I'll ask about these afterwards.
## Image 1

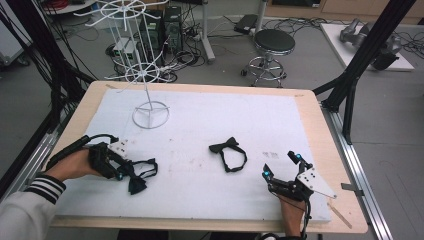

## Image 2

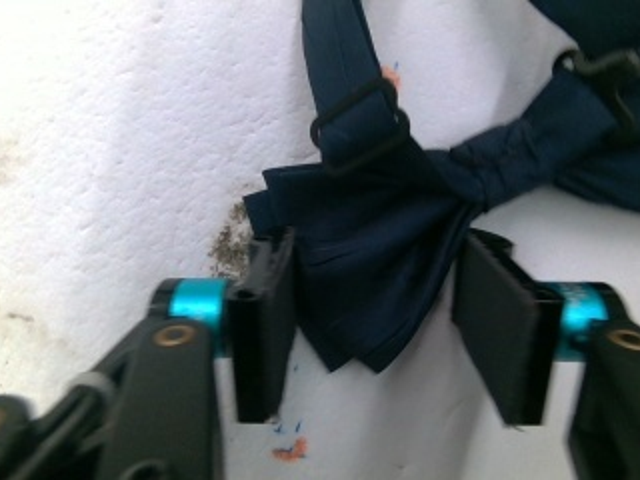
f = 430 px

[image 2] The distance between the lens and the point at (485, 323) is 8.0 cm.
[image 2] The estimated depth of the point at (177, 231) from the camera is 11.2 cm.
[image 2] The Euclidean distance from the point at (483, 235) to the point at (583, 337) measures 2.9 cm.
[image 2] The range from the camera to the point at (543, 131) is 9.3 cm.
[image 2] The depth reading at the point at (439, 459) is 11.0 cm.
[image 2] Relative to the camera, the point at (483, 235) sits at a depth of 9.0 cm.
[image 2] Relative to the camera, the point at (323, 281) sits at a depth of 8.8 cm.
